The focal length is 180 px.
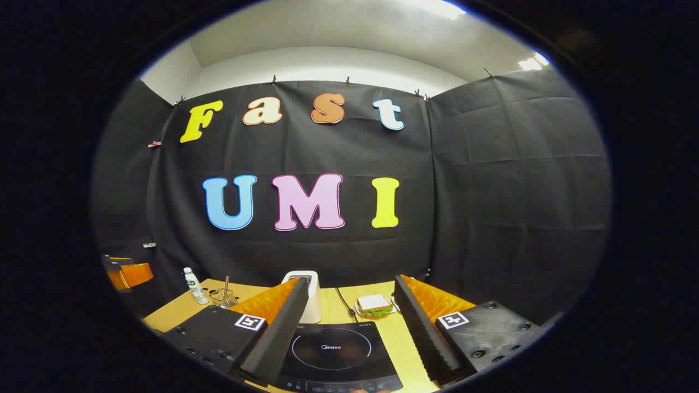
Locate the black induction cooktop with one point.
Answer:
[333,350]

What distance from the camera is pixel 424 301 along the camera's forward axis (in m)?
0.091

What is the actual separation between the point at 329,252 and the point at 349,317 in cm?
44.0

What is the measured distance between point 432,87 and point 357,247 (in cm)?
180.8

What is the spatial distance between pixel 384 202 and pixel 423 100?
1066 millimetres

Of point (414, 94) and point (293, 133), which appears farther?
point (414, 94)

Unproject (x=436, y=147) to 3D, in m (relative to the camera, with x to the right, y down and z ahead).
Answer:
(0.595, -0.381, 1.068)

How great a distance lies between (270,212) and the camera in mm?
842

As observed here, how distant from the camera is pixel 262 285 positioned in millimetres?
789

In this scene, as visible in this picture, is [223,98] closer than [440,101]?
Yes

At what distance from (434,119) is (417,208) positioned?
29.90 inches

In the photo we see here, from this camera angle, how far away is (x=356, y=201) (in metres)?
0.953

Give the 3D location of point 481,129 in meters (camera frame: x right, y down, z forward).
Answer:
(0.767, -0.450, 0.747)

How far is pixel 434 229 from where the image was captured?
1059 mm

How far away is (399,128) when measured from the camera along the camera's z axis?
107.9cm

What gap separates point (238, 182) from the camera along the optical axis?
0.799 metres

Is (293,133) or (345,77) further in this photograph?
(345,77)

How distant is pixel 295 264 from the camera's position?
84.9cm
